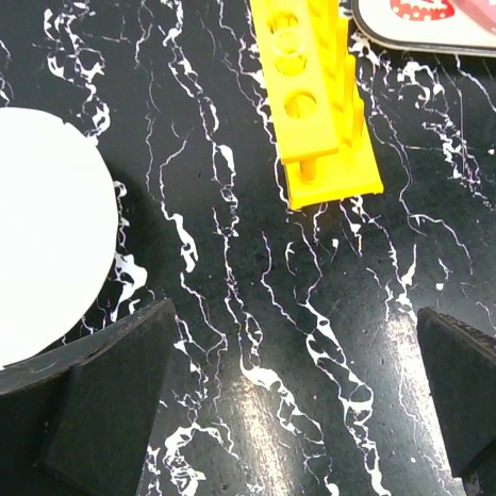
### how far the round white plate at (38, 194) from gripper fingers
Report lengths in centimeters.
around 31.1 cm

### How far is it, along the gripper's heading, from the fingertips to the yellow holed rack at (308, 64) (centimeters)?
around 19.4 cm

